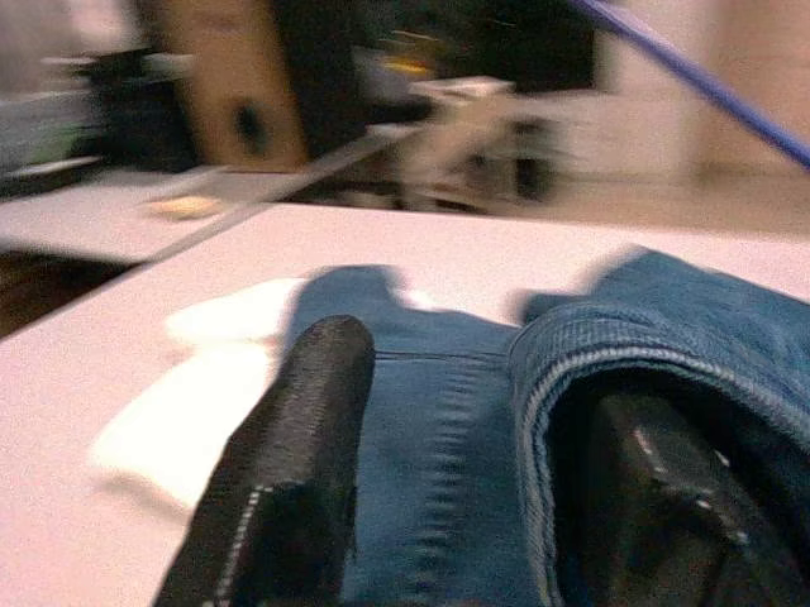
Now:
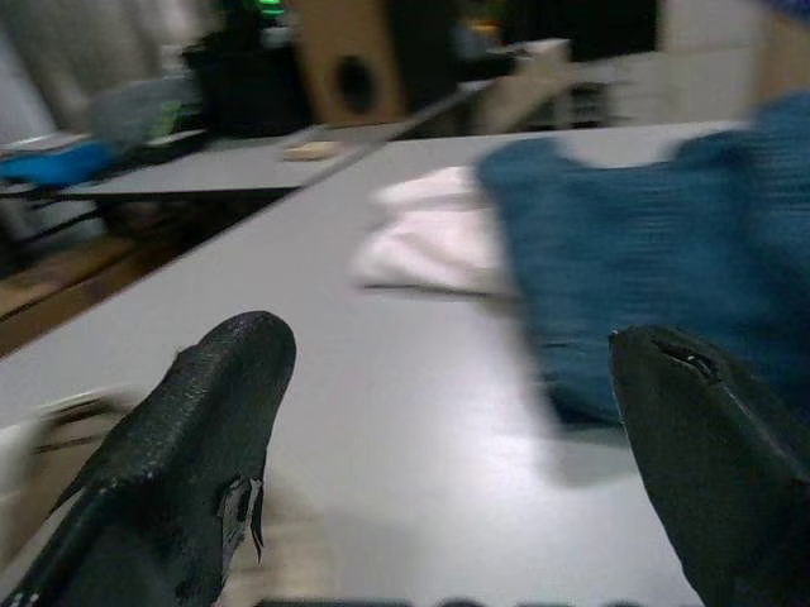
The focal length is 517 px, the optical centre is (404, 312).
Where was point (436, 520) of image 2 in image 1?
out of view
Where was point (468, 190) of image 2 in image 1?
[287, 328]
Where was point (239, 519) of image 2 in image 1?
on the gripper
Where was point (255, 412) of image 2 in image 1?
on the gripper
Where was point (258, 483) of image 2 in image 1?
on the gripper
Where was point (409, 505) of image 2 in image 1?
out of view
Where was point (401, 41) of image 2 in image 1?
[297, 86]
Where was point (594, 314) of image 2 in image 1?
out of view
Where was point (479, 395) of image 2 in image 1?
out of view
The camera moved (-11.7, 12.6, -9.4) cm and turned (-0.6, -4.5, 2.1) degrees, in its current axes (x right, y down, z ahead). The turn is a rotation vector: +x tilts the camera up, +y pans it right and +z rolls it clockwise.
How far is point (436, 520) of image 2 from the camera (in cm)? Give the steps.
In image 1: out of view, so can't triangulate
Estimated depth ≈ 23.1 cm
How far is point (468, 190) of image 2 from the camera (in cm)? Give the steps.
In image 1: (287, 328)
Lens distortion: small
With the camera's turn undone = (287, 328) rotated by (0.6, 4.5, -2.1) degrees = (330, 326)
Shift in x = 330 - 468 = -138 px
Pixels from centre = 330 - 404 = -74 px
Depth = (focal length * move right - pixels from centre * move ahead) / shift = (517 * (-11.7) - (-74) * (-9.4)) / (-138) = (-6048.9 - 695.6) / (-138) = -6744.5 / (-138) = 48.9 cm
